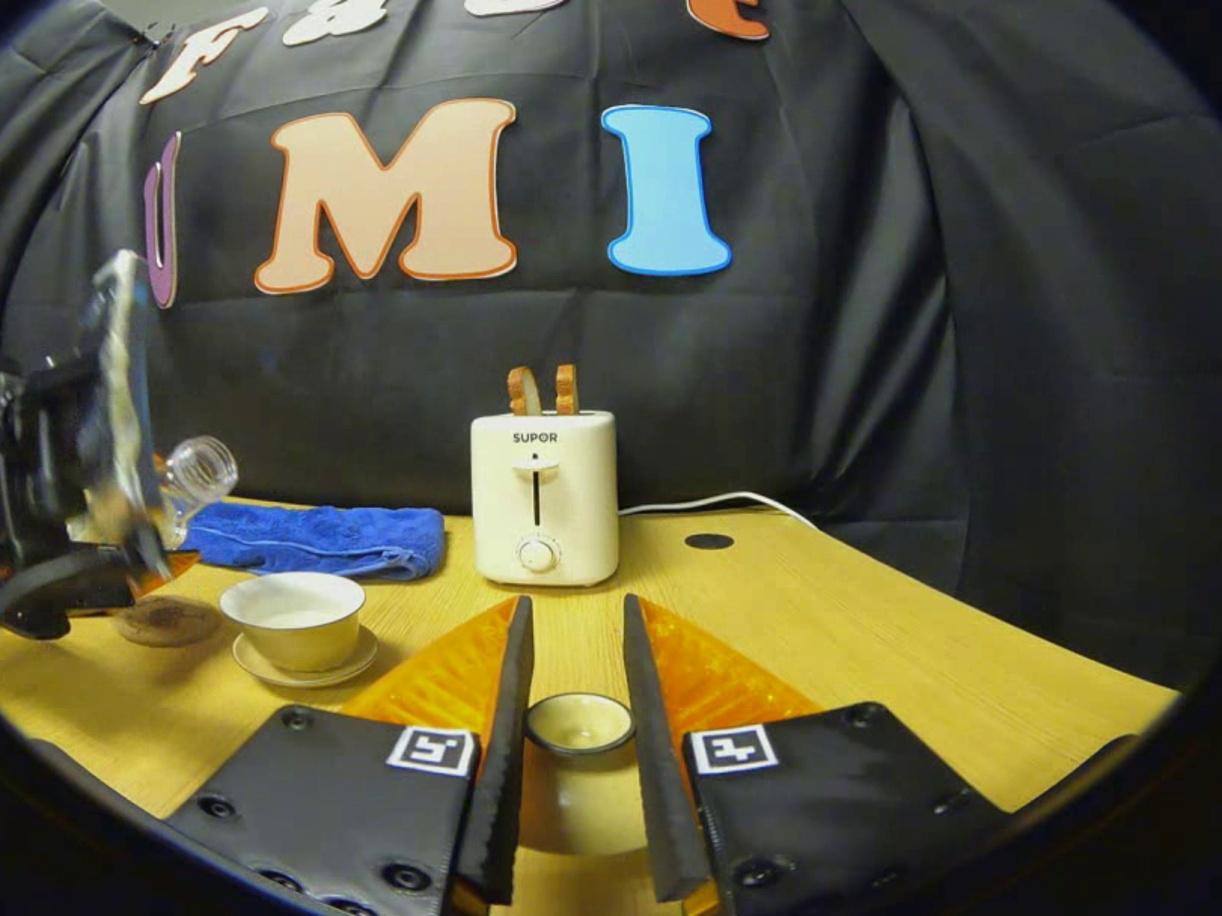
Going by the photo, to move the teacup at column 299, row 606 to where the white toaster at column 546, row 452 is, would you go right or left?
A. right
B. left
A
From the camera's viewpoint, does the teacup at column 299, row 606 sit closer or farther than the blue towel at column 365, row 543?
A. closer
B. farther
A
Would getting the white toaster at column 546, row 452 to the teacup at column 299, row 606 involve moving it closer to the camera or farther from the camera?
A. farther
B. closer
B
